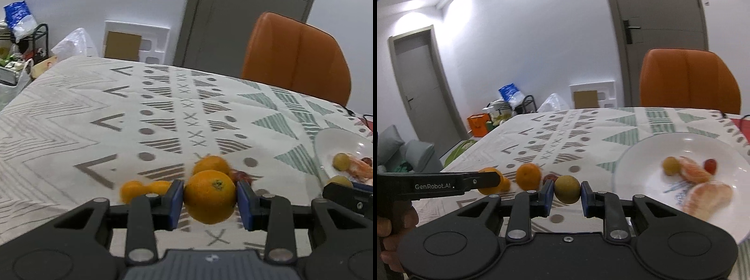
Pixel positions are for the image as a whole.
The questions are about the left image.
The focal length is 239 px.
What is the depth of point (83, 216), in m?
0.081
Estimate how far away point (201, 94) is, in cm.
40.4
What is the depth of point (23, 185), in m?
0.169
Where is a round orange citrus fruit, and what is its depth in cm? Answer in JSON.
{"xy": [209, 195], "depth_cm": 12.9}
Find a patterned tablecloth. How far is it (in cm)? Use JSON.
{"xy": [54, 119], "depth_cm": 25.5}
